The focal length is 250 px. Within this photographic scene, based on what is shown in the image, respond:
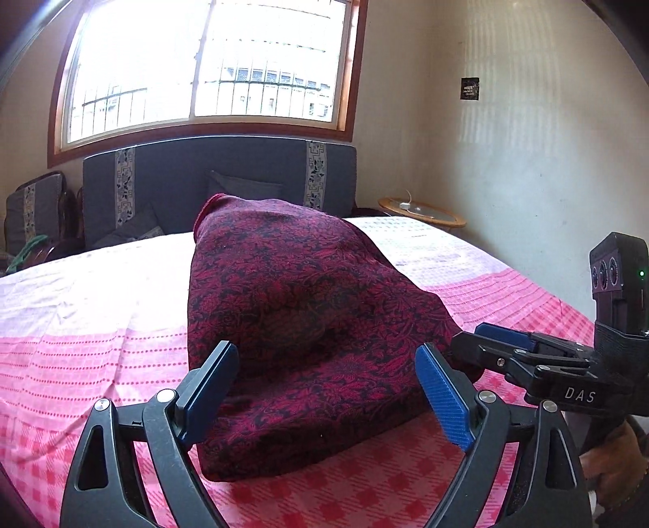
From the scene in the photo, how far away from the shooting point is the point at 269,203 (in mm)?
293

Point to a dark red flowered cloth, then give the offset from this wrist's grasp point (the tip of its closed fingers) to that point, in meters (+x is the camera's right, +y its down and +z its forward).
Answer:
(304, 292), offset (-0.015, -0.022, 0.055)

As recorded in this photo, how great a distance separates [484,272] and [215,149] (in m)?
1.18

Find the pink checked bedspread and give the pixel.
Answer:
(102,324)

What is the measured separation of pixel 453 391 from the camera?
2.84 inches

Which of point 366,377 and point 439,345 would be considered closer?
point 366,377

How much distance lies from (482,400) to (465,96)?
1.95 m

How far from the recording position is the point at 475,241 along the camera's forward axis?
1.46 meters

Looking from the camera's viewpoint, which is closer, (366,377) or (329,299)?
(366,377)

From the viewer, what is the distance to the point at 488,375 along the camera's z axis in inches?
8.21

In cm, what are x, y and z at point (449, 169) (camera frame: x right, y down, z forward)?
(89.2, -75.9, 153.1)

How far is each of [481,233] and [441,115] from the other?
923 millimetres

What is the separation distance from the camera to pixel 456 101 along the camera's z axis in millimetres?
1284

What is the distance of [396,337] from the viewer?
173 mm

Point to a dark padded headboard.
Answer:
[182,168]

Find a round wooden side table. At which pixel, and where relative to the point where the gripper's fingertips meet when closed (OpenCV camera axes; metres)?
(422, 211), offset (0.544, -0.389, 1.169)

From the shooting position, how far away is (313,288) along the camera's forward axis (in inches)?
7.48

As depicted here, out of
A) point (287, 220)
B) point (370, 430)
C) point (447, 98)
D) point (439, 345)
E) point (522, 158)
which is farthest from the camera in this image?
point (447, 98)

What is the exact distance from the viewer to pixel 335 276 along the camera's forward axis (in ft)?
0.66

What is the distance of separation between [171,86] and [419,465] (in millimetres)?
1869

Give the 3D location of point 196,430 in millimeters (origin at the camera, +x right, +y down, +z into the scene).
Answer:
(-42, 51, 62)
